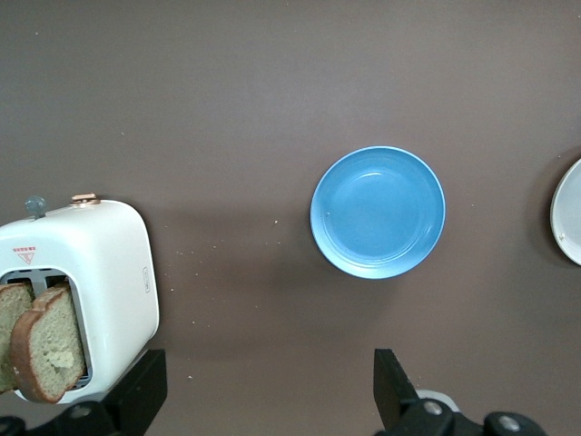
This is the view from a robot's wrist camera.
> How far left or right, up or down, and forward or back must the fingertips move to reach the toaster at pixel 89,242?
Head 21.8 centimetres left, 1.9 centimetres up and 22.8 centimetres forward.
> which direction should the robot hand go, and how much, to face the slice at pixel 47,358 straight on
23.7 centimetres left and 9.1 centimetres down.
> Looking at the image, how far left or right of the fingertips is the blue plate at pixel 378,208?
From here, 13.7 centimetres right.
> In the approach direction, what's the distance between the fingertips and the slice at pixel 47,358?
About 17.9 centimetres, forward only.
> How much farther forward along the approach axis is the blue plate at pixel 378,208 than the fingertips?
About 37.1 centimetres.
